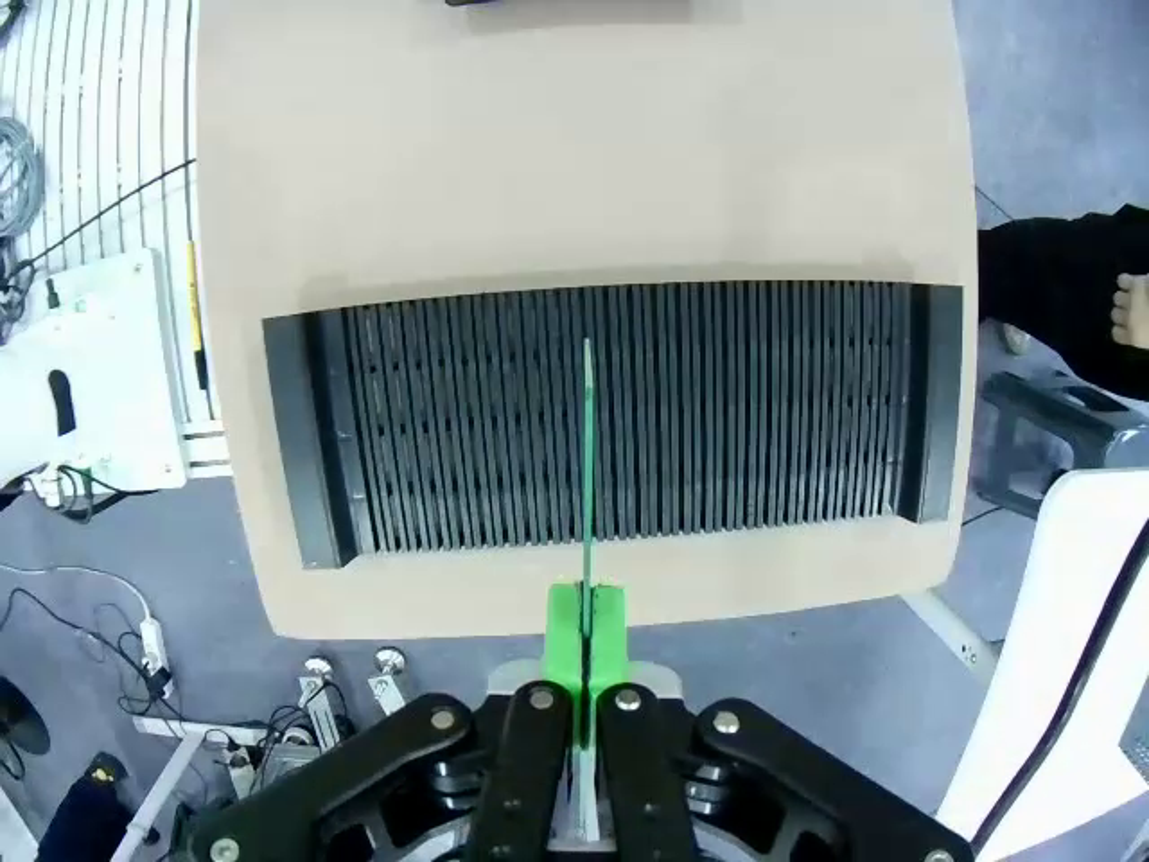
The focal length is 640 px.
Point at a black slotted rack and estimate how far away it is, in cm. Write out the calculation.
Location: (774, 415)
Edge pixels: (610, 285), (629, 539)
Size in pixels = √((629 - 610)² + (539 - 285)²) = 255 px
Real size ≈ 17.7 cm
Distance from the camera = focal length · real size / size in pixels = 640 · 17.7 / 255 = 44.4 cm
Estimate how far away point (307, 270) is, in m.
0.42
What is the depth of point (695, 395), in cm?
43.0
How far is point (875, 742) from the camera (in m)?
1.61
